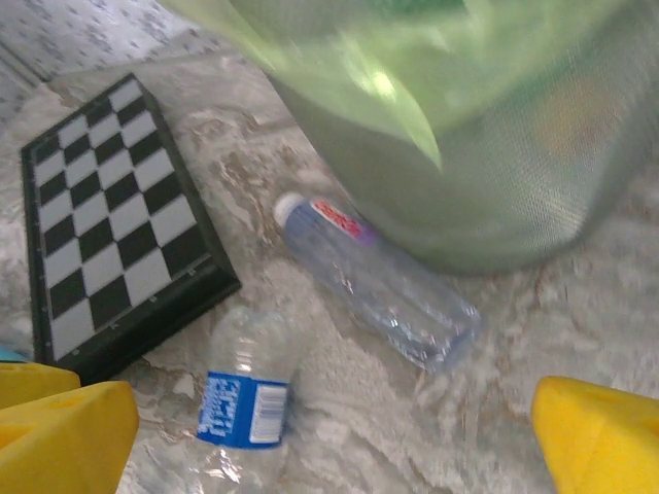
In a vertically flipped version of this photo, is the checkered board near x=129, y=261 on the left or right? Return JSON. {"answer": "left"}
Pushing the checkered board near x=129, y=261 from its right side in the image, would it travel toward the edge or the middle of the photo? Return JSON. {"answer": "the edge"}
